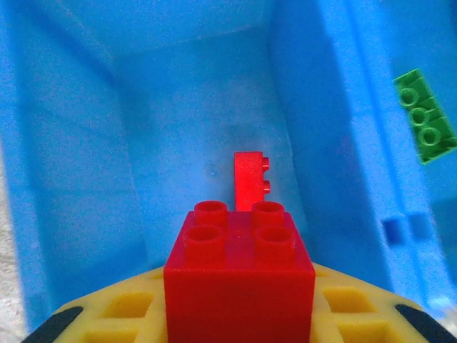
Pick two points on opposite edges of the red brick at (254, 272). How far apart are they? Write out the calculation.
Actual size ≈ 2.9 cm
Opposite edges: (164, 272), (314, 272)
Size in the image = 314 − 164 = 150 px
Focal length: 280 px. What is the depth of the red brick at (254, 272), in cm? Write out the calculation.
Depth = focal length × actual size / size in the image = 280 × 2.9 / 150 = 5.4 cm
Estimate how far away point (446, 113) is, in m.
0.22
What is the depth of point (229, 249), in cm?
6.3
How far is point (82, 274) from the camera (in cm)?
13.1
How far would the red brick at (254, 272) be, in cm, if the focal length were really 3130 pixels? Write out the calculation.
Depth = focal length × actual size / size in the image = 3130 × 2.9 / 150 = 60.5 cm
